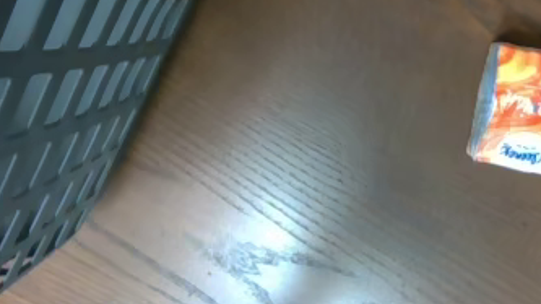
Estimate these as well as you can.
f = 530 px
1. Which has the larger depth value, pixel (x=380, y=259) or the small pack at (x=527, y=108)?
Pixel (x=380, y=259)
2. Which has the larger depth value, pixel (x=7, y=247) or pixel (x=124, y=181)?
Pixel (x=124, y=181)
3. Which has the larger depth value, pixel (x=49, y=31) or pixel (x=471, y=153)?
Pixel (x=471, y=153)
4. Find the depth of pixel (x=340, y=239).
Roughly 37.0 cm
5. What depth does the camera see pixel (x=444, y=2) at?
Roughly 32.5 cm
